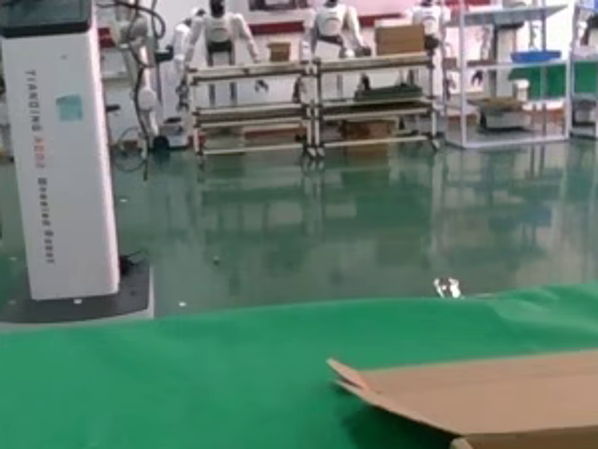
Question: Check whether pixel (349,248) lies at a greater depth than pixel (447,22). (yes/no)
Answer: No

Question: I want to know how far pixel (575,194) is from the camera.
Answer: 15.6 ft or so.

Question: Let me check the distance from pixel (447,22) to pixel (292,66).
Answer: Straight line: 4.2 ft.

